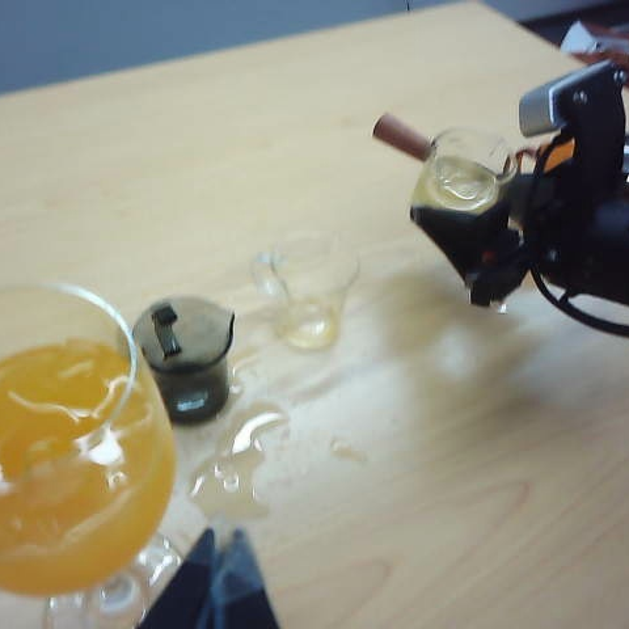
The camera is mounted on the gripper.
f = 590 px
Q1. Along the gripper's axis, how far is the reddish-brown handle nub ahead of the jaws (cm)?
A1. 37.7 cm ahead.

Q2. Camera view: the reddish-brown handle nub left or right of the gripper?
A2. Easy: right.

